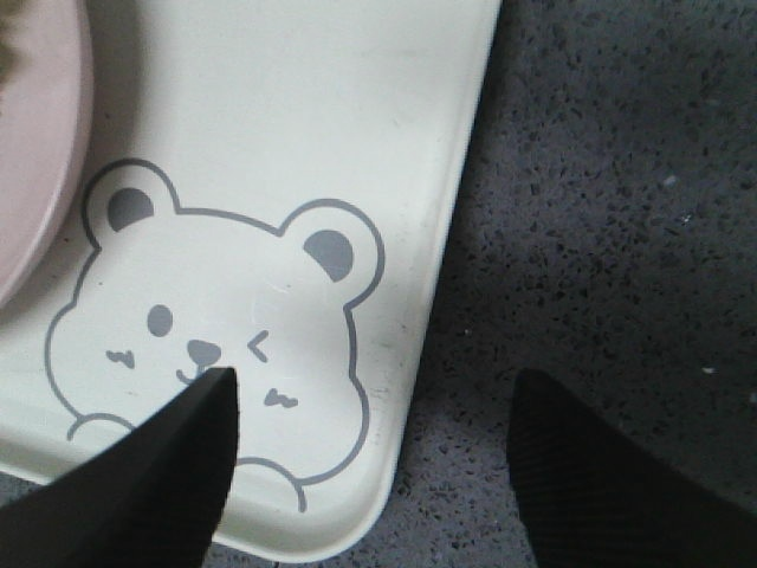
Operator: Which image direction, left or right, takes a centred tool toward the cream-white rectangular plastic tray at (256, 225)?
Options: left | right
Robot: left
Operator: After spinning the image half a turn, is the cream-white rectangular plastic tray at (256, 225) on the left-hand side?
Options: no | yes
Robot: no
